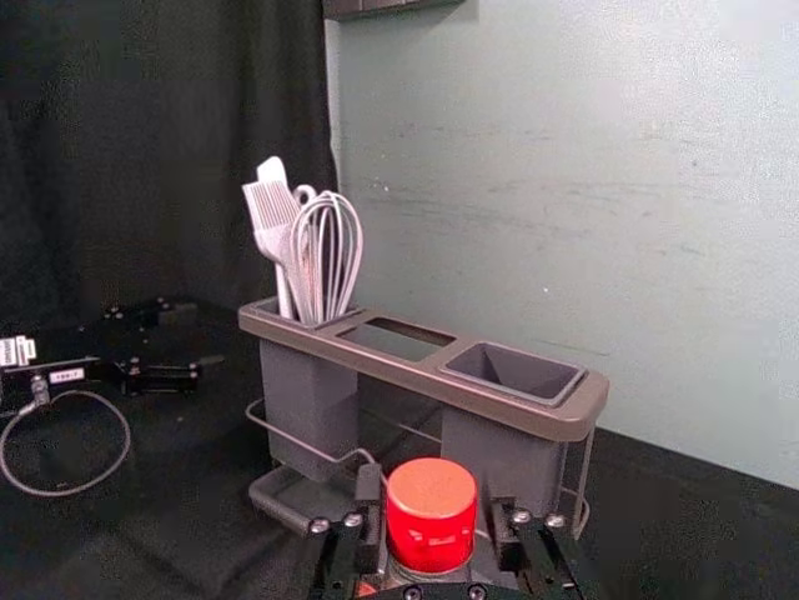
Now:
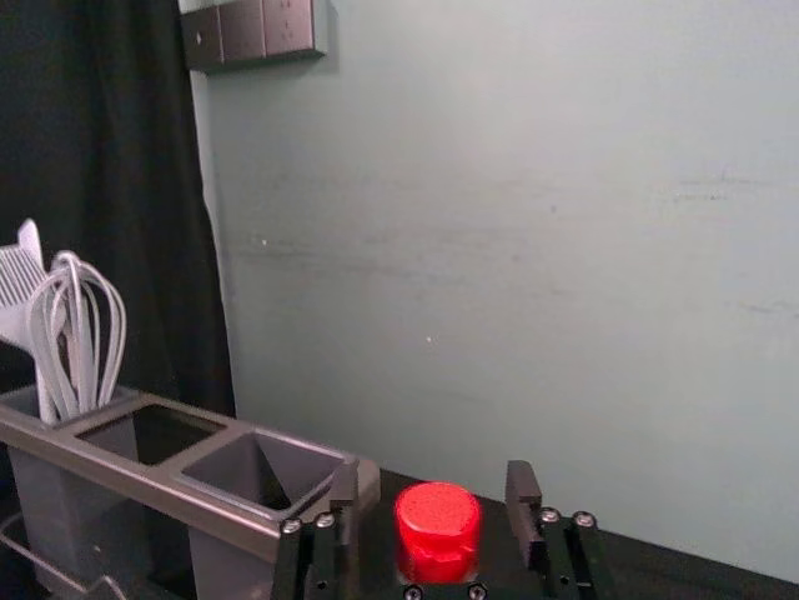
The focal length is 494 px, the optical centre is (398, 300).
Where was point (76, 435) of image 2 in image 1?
[336, 335]
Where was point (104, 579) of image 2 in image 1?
[357, 450]
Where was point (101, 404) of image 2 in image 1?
[340, 313]
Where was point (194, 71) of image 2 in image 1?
[328, 20]
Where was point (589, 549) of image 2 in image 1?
on the gripper
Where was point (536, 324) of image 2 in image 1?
[661, 280]
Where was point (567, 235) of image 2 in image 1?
[707, 192]
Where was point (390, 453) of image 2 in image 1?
hidden
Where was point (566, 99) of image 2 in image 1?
[725, 47]
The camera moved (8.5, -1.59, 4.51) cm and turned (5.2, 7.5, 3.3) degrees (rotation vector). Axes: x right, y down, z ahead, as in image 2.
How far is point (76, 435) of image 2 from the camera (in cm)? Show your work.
Match in image 1: (336, 335)
Lens distortion: small
Corrected for the turn = (336, 335) rotated by (-5.2, -7.5, -3.3) degrees = (271, 388)
Shift in x = 271 − 76 = 195 px
Pixels from centre = 271 − 398 = -127 px
Depth = (focal length × move right − pixels from centre × move ahead) / shift = (494 × 8.5 − (-127) × 4.51) / 195 = (4199 − (-572.77)) / 195 = 4771.77 / 195 = 24.5 cm
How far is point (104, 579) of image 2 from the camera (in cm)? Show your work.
Match in image 1: (357, 450)
Lens distortion: small
Corrected for the turn = (357, 450) rotated by (-5.2, -7.5, -3.3) degrees = (299, 508)
Shift in x = 299 − 104 = 195 px
Pixels from centre = 299 − 398 = -99 px
Depth = (focal length × move right − pixels from centre × move ahead) / shift = (494 × 8.5 − (-99) × 4.51) / 195 = (4199 − (-446.49)) / 195 = 4645.49 / 195 = 23.8 cm
